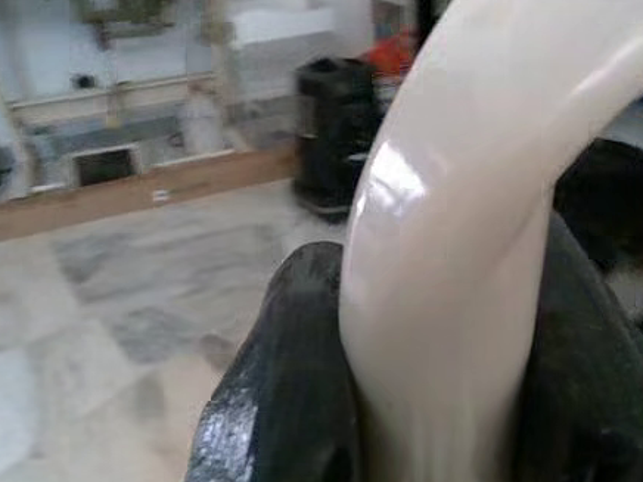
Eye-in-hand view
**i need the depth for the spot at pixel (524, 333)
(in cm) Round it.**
6 cm

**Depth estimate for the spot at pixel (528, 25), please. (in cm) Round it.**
8 cm

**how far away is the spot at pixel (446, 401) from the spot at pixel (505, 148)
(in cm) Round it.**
4 cm

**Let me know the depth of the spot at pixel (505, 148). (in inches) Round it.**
3 in

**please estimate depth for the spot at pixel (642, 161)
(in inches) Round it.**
36 in

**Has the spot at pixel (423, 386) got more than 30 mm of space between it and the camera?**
yep

